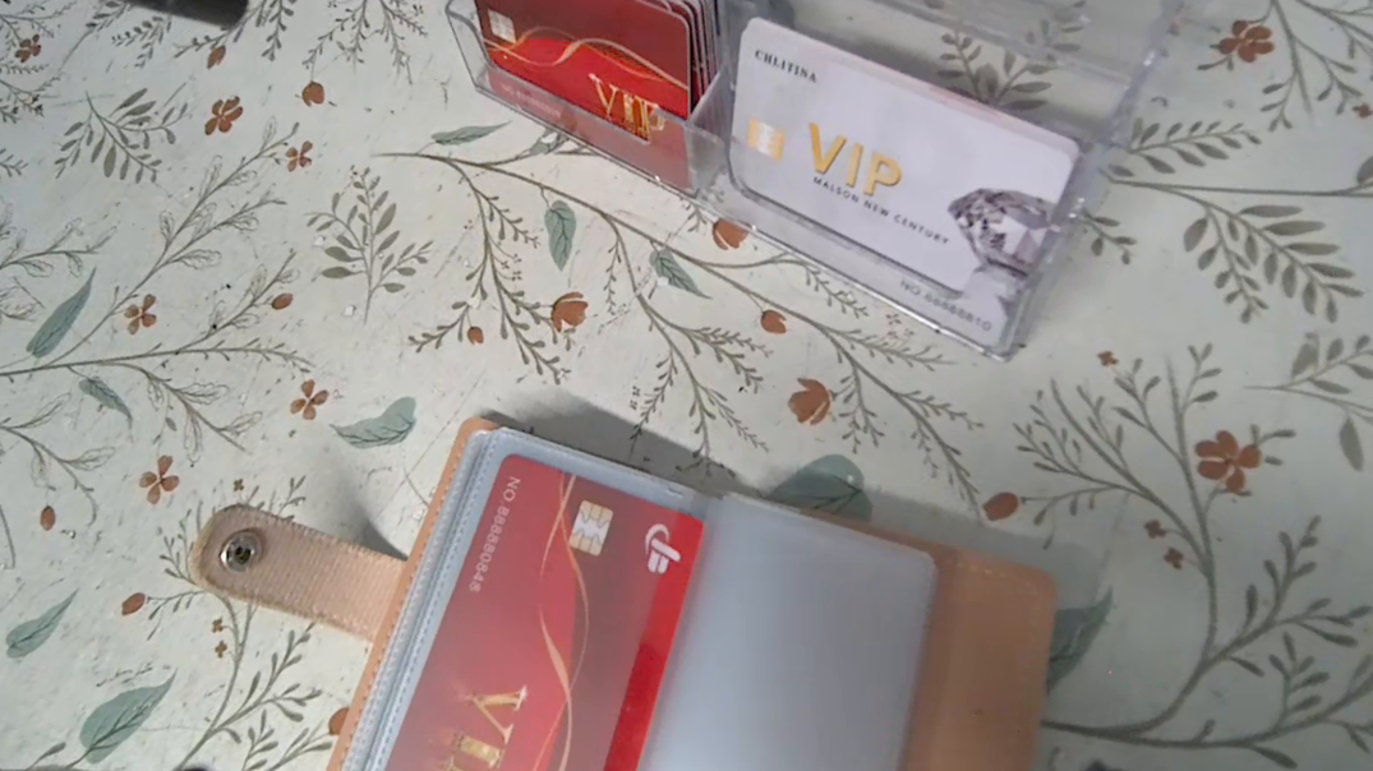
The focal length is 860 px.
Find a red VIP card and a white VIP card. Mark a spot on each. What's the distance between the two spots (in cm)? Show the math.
Red VIP card: at (530, 712), depth ≈ 19.8 cm
White VIP card: at (913, 170), depth ≈ 20.8 cm
Gap across the image ≈ 15.0 cm
Depth gap = 20.8 - 19.8 = 1.0 cm
Straight-line distance = √(gap across the image² + depth gap²) = √(15.0² + 1.0²) = 15.0 cm
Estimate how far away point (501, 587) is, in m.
0.21
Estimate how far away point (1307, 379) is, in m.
0.20
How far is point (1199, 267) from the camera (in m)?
0.22
